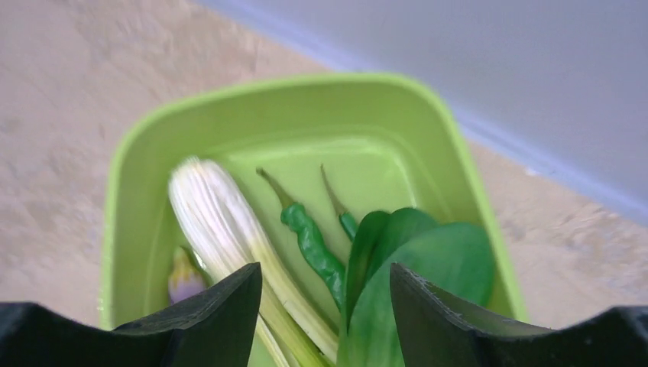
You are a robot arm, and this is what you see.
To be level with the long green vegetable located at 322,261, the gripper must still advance 0.088 m.
